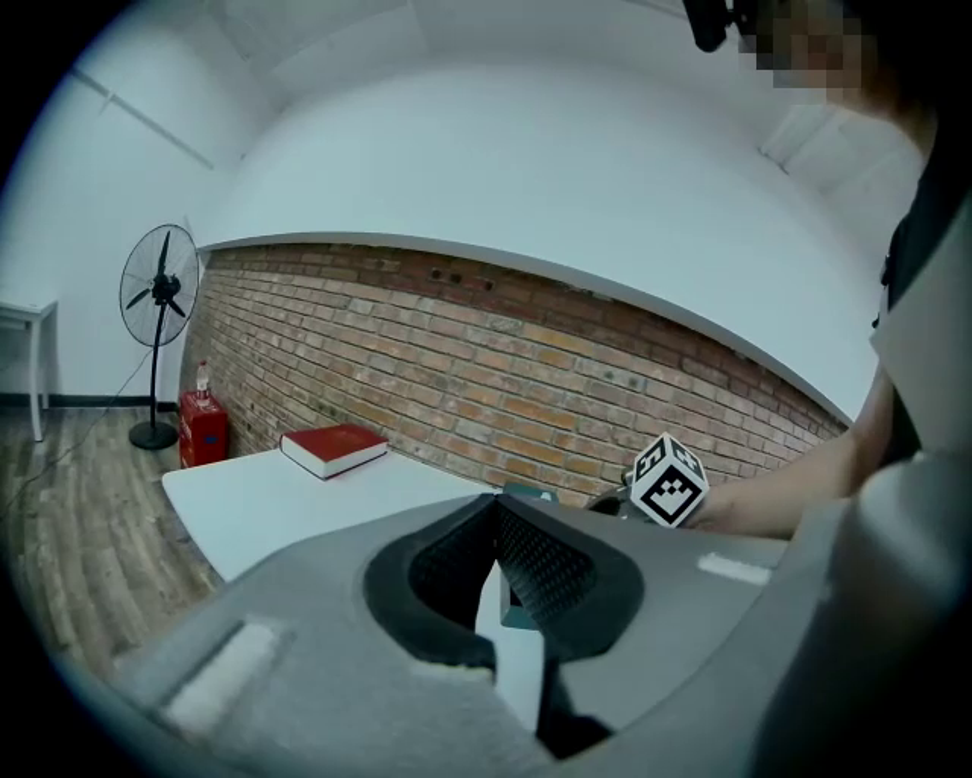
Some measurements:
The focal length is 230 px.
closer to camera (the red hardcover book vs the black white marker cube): the black white marker cube
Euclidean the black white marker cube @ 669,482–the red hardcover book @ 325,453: 24.9 inches
